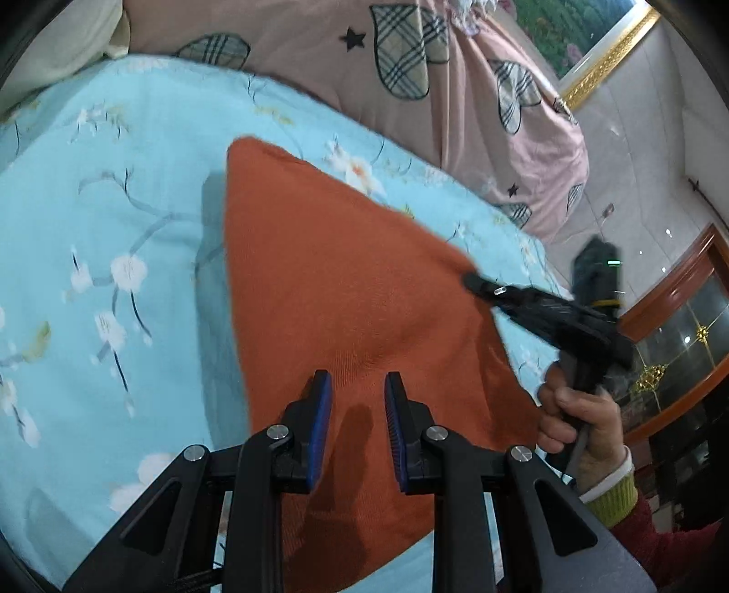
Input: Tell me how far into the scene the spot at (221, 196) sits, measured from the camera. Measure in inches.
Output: 8.5 in
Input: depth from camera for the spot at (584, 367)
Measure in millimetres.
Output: 176 mm
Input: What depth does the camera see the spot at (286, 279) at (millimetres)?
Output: 160 mm
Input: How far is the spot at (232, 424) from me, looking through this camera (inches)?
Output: 5.3 in
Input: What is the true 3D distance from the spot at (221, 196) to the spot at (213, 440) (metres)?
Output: 0.199 m
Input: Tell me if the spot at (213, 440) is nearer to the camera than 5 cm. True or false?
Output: false
